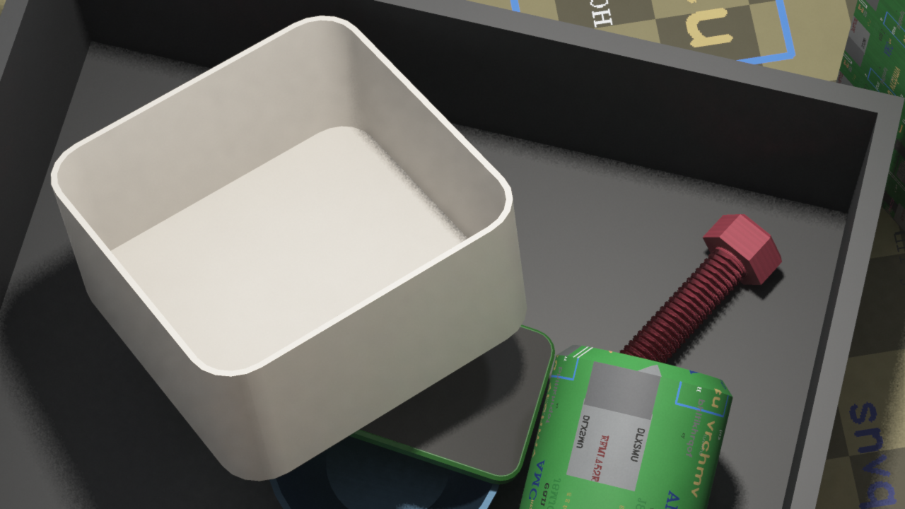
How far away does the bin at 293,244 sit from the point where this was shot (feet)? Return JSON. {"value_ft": 4.0}
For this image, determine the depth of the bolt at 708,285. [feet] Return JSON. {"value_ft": 4.1}
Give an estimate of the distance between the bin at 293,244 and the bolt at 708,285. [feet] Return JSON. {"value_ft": 0.6}
